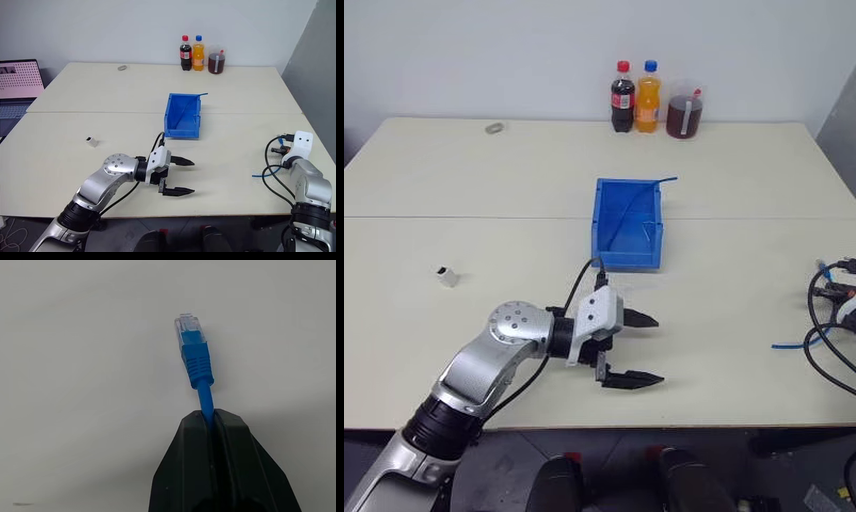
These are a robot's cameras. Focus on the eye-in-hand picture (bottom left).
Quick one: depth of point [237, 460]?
6.5 centimetres
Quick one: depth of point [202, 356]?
10.6 centimetres
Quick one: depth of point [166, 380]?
13.0 centimetres
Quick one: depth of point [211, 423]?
9.1 centimetres
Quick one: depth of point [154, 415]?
12.1 centimetres
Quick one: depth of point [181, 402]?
12.3 centimetres
